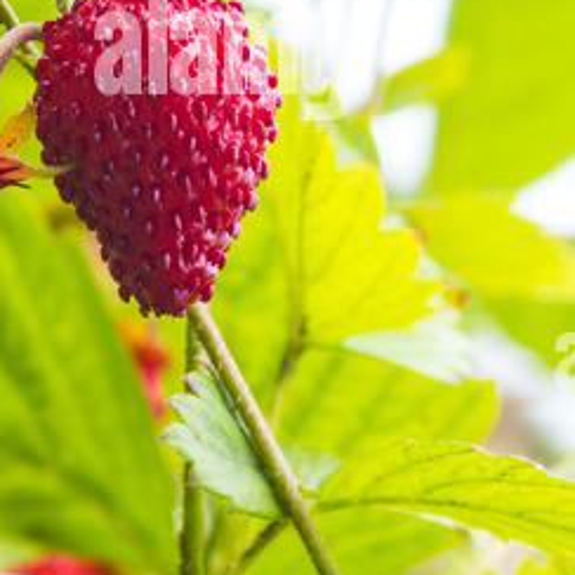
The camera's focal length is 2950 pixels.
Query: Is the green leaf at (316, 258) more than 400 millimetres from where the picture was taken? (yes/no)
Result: No
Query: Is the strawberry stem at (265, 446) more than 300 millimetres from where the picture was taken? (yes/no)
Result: No
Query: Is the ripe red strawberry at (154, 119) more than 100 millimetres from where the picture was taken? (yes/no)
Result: Yes
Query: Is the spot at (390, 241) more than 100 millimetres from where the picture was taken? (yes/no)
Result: Yes
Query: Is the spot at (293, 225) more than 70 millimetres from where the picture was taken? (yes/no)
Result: Yes
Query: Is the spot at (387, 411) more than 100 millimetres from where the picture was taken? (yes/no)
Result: Yes
